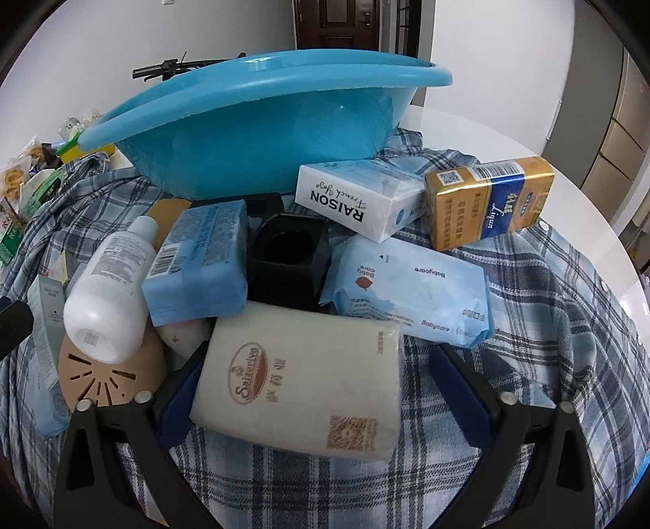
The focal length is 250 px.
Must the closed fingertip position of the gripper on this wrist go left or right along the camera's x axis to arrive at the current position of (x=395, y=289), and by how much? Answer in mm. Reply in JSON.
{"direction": "right", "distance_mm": 29}

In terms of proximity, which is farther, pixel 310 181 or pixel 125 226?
pixel 125 226

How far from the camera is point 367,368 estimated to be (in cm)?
8.2

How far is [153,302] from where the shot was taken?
0.264 feet

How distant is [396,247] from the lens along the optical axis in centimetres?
11.8

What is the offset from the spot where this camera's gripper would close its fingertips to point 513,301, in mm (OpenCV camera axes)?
(124, -17, 0)

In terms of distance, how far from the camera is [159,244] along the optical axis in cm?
12.6

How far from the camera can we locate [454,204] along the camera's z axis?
118 mm

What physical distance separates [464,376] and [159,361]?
13.8 centimetres

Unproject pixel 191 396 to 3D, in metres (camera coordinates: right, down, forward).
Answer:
(-0.050, 0.047, 0.076)

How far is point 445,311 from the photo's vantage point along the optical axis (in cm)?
9.9

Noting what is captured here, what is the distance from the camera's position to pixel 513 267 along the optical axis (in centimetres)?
13.6

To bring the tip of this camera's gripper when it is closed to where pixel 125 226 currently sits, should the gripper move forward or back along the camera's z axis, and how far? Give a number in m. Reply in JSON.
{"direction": "forward", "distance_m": 0.052}

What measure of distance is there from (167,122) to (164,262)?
0.058 m

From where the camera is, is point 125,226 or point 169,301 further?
point 125,226

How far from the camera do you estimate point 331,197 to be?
12.0 centimetres

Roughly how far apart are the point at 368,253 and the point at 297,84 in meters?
0.079

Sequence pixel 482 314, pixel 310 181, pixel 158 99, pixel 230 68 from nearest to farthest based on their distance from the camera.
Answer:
pixel 158 99, pixel 482 314, pixel 310 181, pixel 230 68

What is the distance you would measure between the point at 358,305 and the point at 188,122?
116 millimetres

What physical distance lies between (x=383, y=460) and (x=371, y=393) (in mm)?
26

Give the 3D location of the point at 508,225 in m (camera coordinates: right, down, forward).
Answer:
(0.126, -0.032, 0.134)

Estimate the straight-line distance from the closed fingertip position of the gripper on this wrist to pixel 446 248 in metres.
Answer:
0.096

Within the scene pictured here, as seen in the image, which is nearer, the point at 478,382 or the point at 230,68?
the point at 478,382

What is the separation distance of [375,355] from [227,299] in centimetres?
5.8

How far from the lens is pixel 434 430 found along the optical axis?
0.295 feet

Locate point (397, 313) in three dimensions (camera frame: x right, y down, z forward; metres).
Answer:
(0.030, 0.017, 0.099)

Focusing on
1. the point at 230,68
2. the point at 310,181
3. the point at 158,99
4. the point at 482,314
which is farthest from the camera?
the point at 230,68
